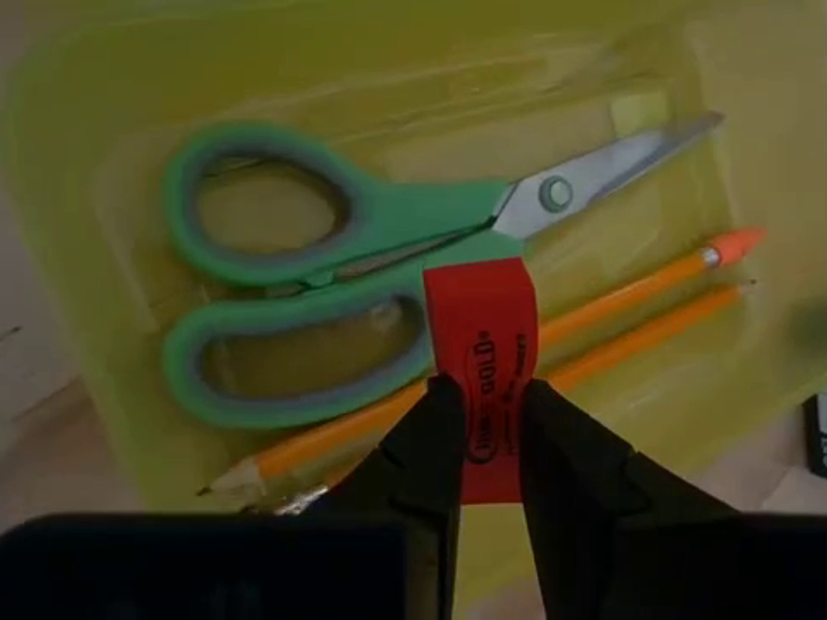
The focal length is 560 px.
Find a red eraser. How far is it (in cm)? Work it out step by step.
Pixel: (481, 372)
Edges: (476, 261), (508, 502)
Apparent span = sqrt((508 - 476)**2 + (502 - 261)**2) = 243 px
True span ~ 4.6 cm
Distance = focal length * true span / apparent span = 560 * 4.6 / 243 = 10.6 cm
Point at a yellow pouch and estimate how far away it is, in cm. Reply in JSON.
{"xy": [59, 104], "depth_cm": 12.3}
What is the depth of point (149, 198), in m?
0.131
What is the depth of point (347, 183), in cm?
14.3
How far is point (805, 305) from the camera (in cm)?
23.1
